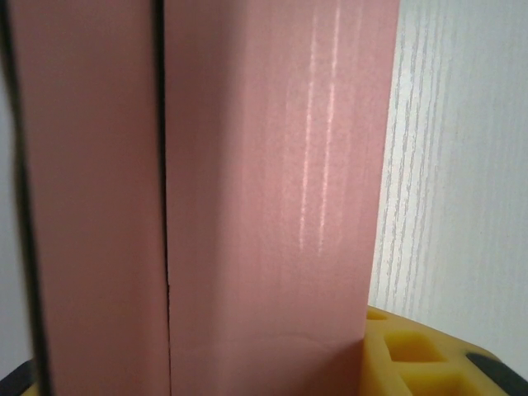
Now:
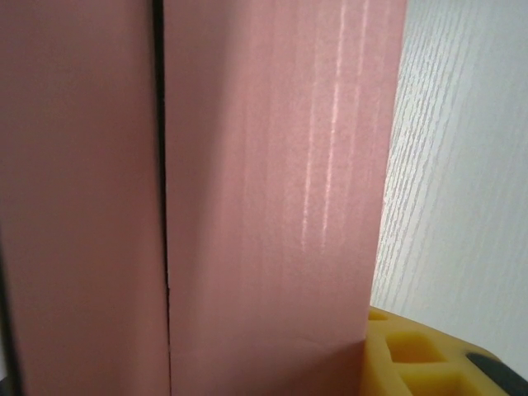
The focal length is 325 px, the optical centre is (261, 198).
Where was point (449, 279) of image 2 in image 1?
[424, 276]
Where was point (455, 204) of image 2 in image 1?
[417, 201]
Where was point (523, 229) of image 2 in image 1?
[490, 217]
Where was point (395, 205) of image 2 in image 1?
hidden
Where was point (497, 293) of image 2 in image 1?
[477, 284]
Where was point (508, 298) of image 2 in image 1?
[489, 288]
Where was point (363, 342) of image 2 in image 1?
on the gripper
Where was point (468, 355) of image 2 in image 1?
on the gripper
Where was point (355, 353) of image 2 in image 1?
on the gripper
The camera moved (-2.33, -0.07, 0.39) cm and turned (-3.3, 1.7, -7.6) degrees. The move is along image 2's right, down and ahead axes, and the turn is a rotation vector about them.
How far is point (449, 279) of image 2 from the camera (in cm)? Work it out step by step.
In image 1: (424, 276)
Lens distortion: small
Corrected for the turn = (424, 276) rotated by (3.3, -1.7, 7.6) degrees = (400, 275)
Parallax in x = 400 − 449 = -49 px
Pixels from centre = 400 − 261 = 139 px
Depth = (focal length × move right − pixels from centre × move ahead) ÷ parallax = (325 × (-2.33) − 139 × 0.39) ÷ (-49) = (-757.25 − 54.21) ÷ (-49) = -811.46 ÷ (-49) = 16.6 cm
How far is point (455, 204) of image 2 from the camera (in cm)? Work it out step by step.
In image 1: (417, 201)
Lens distortion: small
Corrected for the turn = (417, 201) rotated by (3.3, -1.7, 7.6) degrees = (405, 202)
Parallax in x = 405 − 455 = -50 px
Pixels from centre = 405 − 261 = 144 px
Depth = (focal length × move right − pixels from centre × move ahead) ÷ parallax = (325 × (-2.33) − 144 × 0.39) ÷ (-50) = (-757.25 − 56.16) ÷ (-50) = -813.41 ÷ (-50) = 16.3 cm
